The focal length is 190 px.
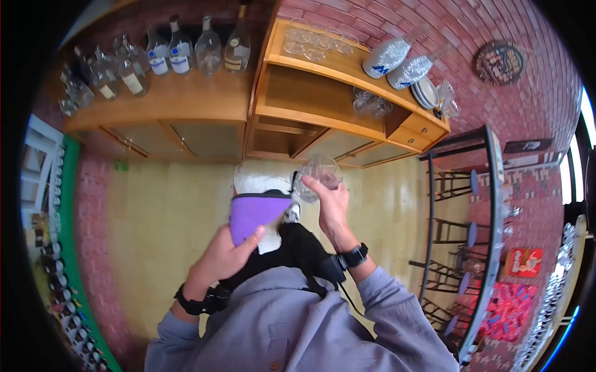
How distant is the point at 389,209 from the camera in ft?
5.58

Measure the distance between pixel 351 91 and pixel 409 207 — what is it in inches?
59.14

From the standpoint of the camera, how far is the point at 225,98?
22.15 inches

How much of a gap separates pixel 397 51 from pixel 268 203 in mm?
569

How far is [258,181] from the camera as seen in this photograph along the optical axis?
1.27 meters

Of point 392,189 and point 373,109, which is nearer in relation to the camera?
point 373,109

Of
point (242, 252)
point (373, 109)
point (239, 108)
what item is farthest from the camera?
point (373, 109)

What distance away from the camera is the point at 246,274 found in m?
0.39

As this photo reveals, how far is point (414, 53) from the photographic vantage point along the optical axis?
20.78 inches

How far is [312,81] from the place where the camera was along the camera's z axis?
67.7 cm

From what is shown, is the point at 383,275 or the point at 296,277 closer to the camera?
the point at 383,275

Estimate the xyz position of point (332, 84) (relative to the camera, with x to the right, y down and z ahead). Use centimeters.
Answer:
(8.6, -45.8, 71.2)

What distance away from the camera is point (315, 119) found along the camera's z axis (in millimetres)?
679

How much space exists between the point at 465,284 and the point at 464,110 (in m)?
1.90

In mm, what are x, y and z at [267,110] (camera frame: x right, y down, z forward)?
(-159, -289, 620)

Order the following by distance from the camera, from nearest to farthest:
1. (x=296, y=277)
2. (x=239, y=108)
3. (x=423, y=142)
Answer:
1. (x=296, y=277)
2. (x=239, y=108)
3. (x=423, y=142)

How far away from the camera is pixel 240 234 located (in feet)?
0.82

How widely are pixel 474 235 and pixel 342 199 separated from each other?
2007 mm

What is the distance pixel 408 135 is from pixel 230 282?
3.008 feet

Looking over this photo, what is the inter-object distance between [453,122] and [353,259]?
1.28 meters

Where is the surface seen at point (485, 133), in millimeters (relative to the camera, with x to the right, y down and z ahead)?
(1383, -466, 990)

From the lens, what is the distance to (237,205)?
0.850 ft
